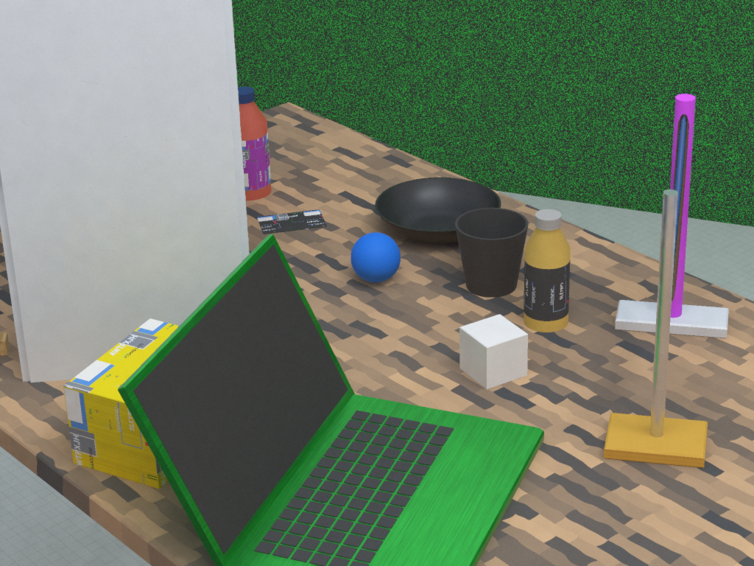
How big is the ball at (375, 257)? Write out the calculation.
Real span: about 6.1 cm
Edge pixels: (358, 275), (392, 240)
Apparent span = sqrt((392 - 358)^2 + (275 - 240)^2) = 49 px
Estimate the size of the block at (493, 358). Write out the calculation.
Real span: about 8.1 cm
Edge pixels: (493, 316), (493, 386)
Apparent span = 386 - 316 = 70 px
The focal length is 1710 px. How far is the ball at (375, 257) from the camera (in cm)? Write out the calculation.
Distance = focal length * real span / apparent span = 1710 * 6.1 / 49 = 212.9 cm
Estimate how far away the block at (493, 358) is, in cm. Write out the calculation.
Distance = focal length * real span / apparent span = 1710 * 8.1 / 70 = 197.9 cm
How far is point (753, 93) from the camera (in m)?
4.117
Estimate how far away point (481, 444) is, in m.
1.785
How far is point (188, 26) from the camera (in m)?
1.766
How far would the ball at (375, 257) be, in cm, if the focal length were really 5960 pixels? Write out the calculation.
Distance = focal length * real span / apparent span = 5960 * 6.1 / 49 = 742.0 cm
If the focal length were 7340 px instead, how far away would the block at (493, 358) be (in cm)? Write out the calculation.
Distance = focal length * real span / apparent span = 7340 * 8.1 / 70 = 849.3 cm
